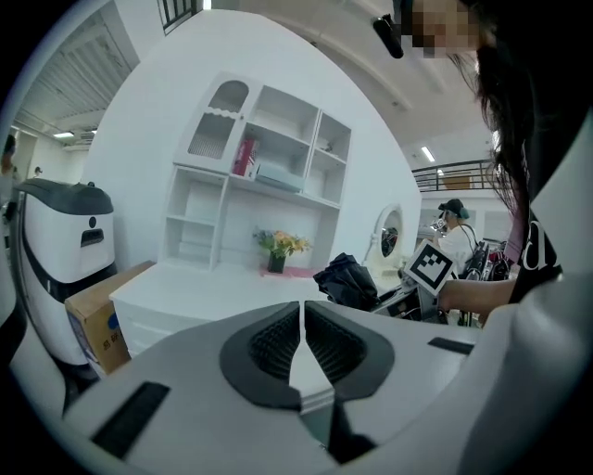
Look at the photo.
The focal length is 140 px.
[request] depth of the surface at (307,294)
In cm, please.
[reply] Looks like 68.9 cm.
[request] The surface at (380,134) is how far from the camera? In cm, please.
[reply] Looks like 132.8 cm.
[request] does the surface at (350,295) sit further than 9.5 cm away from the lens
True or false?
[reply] true
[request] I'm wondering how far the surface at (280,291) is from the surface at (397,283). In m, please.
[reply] roughly 1.226 m
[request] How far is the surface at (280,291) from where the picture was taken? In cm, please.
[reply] The surface at (280,291) sits about 65.7 cm away.
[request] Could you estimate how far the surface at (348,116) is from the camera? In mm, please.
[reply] The camera is 1115 mm from the surface at (348,116).
